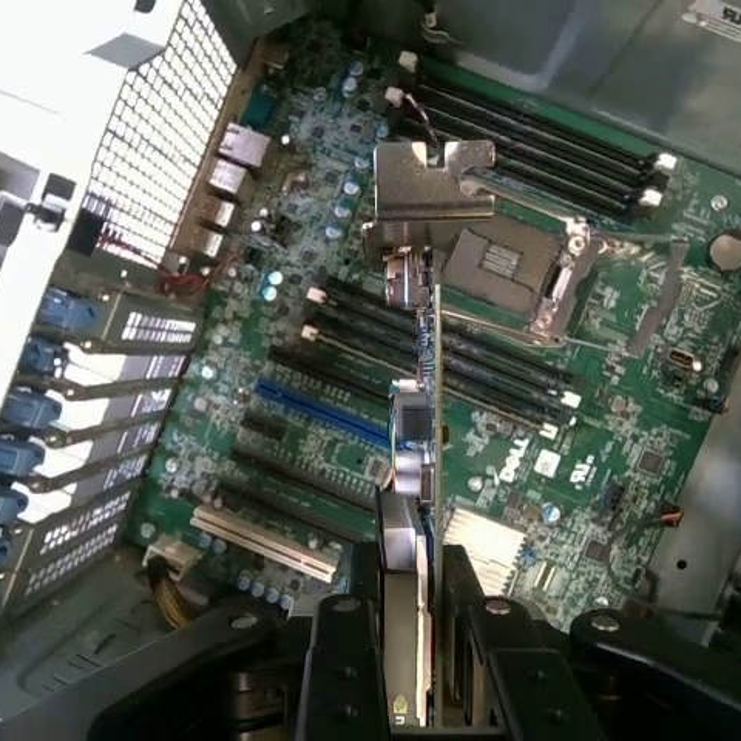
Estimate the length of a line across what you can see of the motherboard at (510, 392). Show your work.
Physical size ~ 28.8 cm
Edge pixels: (209, 275), (692, 463)
Size in the image = sqrt((692 - 209)**2 + (463 - 275)**2) = 518 px
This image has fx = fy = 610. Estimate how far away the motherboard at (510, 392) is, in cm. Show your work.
Depth = focal length * physical size / size in the image = 610 * 28.8 / 518 = 33.9 cm
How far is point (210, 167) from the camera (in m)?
0.32
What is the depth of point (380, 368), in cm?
34.2
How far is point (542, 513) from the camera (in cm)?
33.8
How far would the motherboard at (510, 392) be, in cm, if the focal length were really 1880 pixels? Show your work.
Depth = focal length * physical size / size in the image = 1880 * 28.8 / 518 = 104.5 cm
